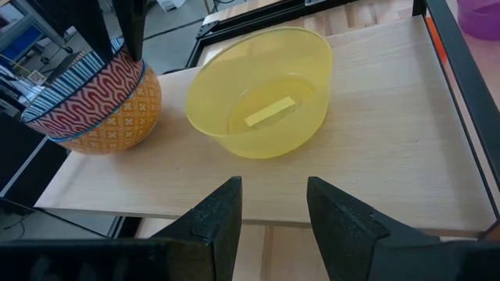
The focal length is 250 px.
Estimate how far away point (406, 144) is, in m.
0.161
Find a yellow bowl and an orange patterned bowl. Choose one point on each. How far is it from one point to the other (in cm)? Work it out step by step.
Yellow bowl: at (259, 94), depth ≈ 24.4 cm
Orange patterned bowl: at (123, 129), depth ≈ 23.3 cm
Difference across the image ≈ 13.1 cm
Depth difference = 24.4 − 23.3 = 1.1 cm
Straight-line distance = √(difference across the image² + depth difference²) = √(13.1² + 1.1²) = 13.1 cm
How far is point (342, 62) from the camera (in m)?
0.228
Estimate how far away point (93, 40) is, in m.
0.212
